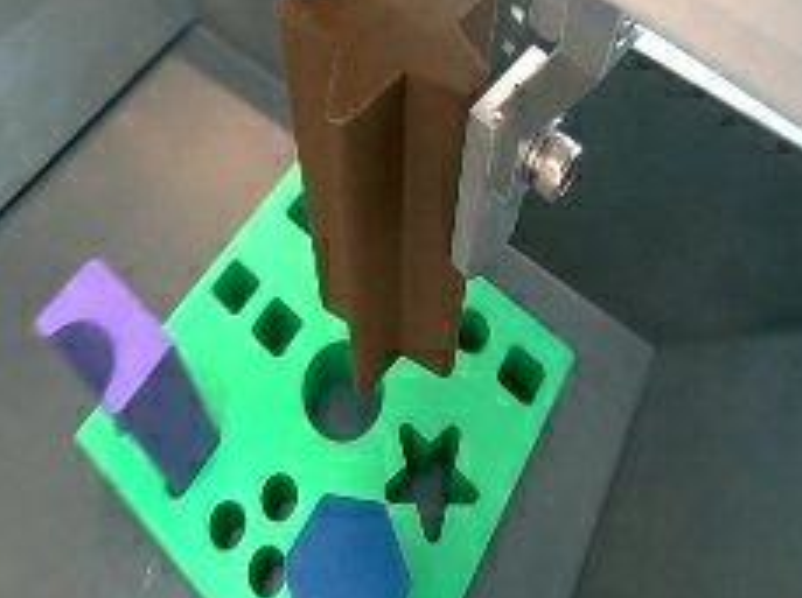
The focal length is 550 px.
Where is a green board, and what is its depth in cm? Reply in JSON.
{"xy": [257, 337], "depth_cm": 38.2}
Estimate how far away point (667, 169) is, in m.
0.35
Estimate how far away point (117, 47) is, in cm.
52.2
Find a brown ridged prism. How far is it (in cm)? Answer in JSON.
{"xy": [383, 68], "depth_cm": 11.6}
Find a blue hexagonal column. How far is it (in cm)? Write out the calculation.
Pixel: (344, 571)
Edge pixels: (292, 591), (408, 591)
Size in the image = 408 - 292 = 116 px
True size: about 4.5 cm
Distance from the camera = focal length * true size / size in the image = 550 * 4.5 / 116 = 21.3 cm
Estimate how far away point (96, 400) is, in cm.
40.0
